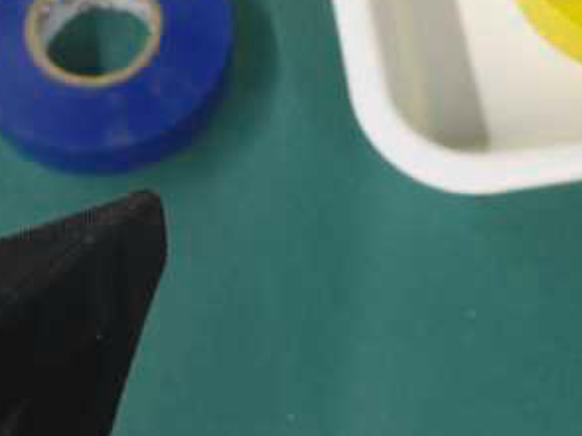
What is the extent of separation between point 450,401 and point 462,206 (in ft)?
0.183

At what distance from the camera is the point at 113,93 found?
35.2cm

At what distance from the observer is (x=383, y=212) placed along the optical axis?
0.357m

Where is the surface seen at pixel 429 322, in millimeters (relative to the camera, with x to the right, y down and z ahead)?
(37, 28, 346)

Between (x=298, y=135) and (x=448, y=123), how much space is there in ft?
0.141

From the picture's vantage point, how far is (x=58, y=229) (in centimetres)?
13.6

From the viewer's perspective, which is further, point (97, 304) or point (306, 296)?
point (306, 296)

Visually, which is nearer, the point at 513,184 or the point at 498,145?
the point at 513,184

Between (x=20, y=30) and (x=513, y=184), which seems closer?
(x=513, y=184)

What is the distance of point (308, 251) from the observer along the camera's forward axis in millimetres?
354

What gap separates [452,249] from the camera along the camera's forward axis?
35.4 centimetres

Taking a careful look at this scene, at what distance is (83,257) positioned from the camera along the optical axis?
0.129 meters

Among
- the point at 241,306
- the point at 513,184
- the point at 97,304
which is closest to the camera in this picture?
the point at 97,304

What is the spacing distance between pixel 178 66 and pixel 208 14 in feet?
0.059

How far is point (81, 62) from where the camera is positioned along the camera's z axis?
0.372 metres

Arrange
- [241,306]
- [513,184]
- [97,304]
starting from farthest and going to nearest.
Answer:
[241,306], [513,184], [97,304]

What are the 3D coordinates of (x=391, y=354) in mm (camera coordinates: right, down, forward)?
(27, 36, 344)

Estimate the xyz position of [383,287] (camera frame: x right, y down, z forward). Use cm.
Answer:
(2.5, 1.9, 35.0)

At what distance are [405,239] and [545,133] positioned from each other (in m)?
0.053

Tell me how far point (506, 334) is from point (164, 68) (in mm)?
118

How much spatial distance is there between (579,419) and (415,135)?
0.088 m

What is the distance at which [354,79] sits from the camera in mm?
329

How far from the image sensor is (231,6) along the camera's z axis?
0.380m
